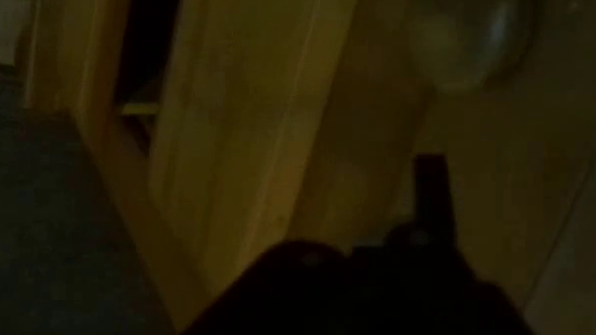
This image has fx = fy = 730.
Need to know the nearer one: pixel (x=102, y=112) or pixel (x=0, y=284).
pixel (x=102, y=112)
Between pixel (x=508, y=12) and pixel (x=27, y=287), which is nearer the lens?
pixel (x=508, y=12)
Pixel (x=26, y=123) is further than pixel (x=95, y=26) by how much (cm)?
35.5
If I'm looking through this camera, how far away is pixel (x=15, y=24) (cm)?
87.8
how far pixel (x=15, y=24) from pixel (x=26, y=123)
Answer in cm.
12.6
